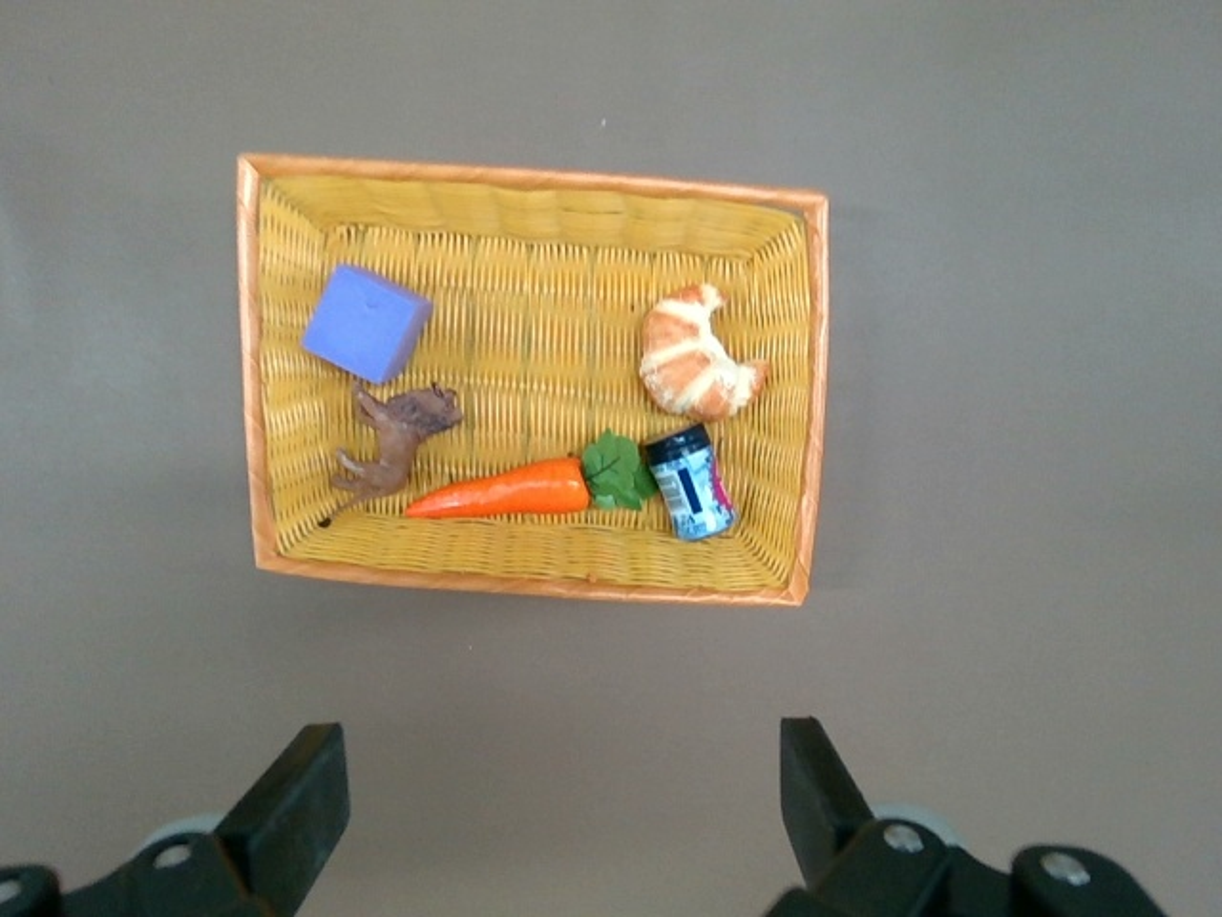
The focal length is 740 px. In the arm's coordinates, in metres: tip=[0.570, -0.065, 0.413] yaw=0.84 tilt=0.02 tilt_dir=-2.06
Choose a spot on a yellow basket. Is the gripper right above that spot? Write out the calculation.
Yellow basket: pixel (535, 174)
Where the gripper would land: (606, 481)
Gap right in the picture ≈ -0.042 m
Gap up in the picture ≈ 0.207 m
Picture right, in the arm's axes = (cos(yaw), sin(yaw)) = (cos(0.84), sin(0.84)) = (0.667, 0.745)
Picture up, in the arm's axes = (-sin(yaw), cos(yaw)) = (-0.745, 0.667)
Move = gap right × picture right + gap up × picture up = -0.042 × (0.667, 0.745) + 0.207 × (-0.745, 0.667) = (-0.182, 0.107) m
Target = tip + move = (0.570, -0.065) + (-0.182, 0.107) = (0.388, 0.042) m
Length of the move = √((-0.182)² + 0.107²) = 0.211 m
Lined up (within 0.02 m)? 0.211 ≥ 0.02, so no
